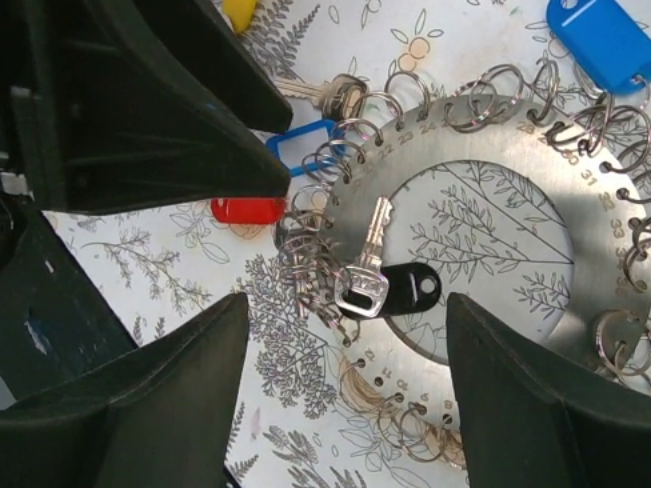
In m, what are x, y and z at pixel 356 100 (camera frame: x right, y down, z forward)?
(0.015, -0.066, 0.240)

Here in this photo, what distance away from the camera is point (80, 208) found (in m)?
0.18

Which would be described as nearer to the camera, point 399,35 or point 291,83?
point 399,35

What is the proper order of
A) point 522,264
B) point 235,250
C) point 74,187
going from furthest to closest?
point 235,250
point 522,264
point 74,187

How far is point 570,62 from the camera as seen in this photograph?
0.19 meters

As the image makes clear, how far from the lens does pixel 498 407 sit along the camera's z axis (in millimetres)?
94

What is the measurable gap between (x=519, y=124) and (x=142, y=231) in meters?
0.22

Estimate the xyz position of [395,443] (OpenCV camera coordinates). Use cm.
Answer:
(3.2, 9.0, 23.7)

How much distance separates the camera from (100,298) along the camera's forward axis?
1.117 feet

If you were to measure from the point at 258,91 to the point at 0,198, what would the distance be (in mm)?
271

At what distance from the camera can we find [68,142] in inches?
6.30

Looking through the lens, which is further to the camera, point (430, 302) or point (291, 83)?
point (291, 83)

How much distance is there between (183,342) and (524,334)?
0.15 metres

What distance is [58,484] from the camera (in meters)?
0.06

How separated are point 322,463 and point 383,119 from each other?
6.60 inches

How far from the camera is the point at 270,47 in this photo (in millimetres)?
265

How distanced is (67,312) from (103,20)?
27.8 centimetres

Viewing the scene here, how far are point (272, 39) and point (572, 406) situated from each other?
23.9cm

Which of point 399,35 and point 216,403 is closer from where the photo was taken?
point 216,403

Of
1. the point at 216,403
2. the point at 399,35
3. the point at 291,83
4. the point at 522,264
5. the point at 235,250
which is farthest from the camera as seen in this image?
the point at 235,250

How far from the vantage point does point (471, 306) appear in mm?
128

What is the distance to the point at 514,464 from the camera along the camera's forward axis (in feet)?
0.28

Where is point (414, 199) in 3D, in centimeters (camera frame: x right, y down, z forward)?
(3.9, -2.0, 22.9)
